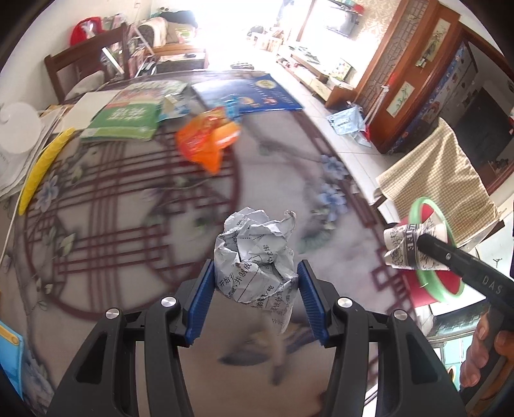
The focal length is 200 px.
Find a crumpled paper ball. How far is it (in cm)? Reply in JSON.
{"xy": [255, 253], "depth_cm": 11.0}
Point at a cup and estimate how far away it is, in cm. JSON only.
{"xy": [404, 245], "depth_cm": 16.4}
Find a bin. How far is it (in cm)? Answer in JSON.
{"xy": [420, 290], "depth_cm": 25.2}
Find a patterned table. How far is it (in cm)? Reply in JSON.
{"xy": [128, 199], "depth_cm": 24.1}
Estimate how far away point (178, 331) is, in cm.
6.1
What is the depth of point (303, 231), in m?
0.279
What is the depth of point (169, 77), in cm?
44.6
